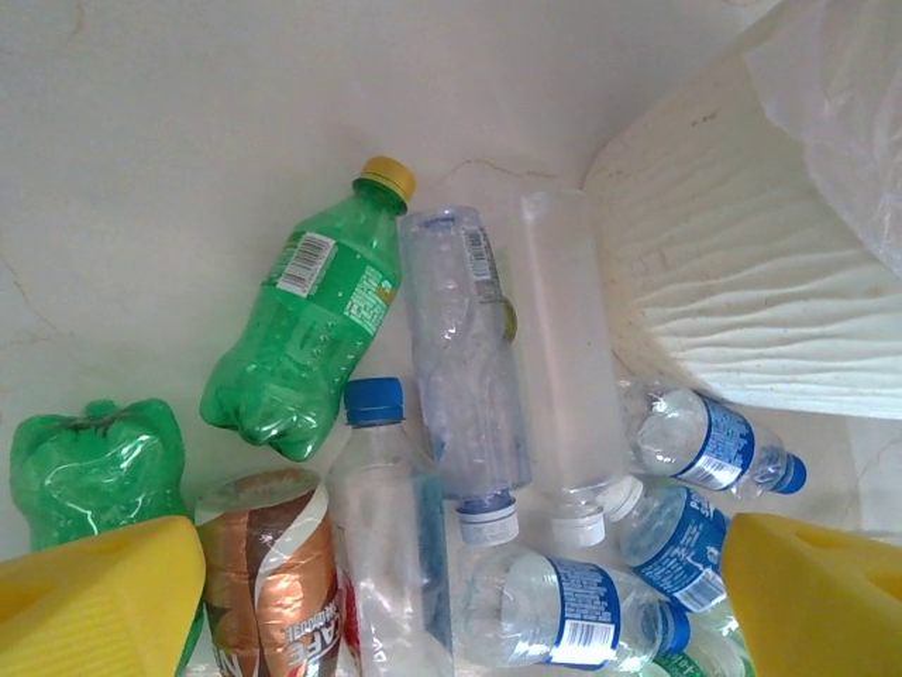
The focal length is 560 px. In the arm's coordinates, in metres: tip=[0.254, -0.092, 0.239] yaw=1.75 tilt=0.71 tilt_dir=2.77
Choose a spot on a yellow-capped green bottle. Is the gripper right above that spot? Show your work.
Yellow-capped green bottle: at (303, 339)
Going straight down, the gripper lands at: (300, 463)
Gap right in the image ≈ -0.003 m
Gap up in the image ≈ 0.057 m
Image right, in the arm's axes = (cos(yaw), sin(yaw)) = (cos(1.75), sin(1.75)) = (-0.178, 0.984)
Image up, in the arm's axes = (-sin(yaw), cos(yaw)) = (-0.984, -0.178)
Move = gap right × image right + gap up × image up = -0.003 × (-0.178, 0.984) + 0.057 × (-0.984, -0.178) = (-0.056, -0.013) m
New position = tip + move = (0.254, -0.092) + (-0.056, -0.013) = (0.198, -0.105) m
Length of the move = √((-0.056)² + (-0.013)²) = 0.057 m
Lined up (within 0.02 m)? 0.057 ≥ 0.02, so no
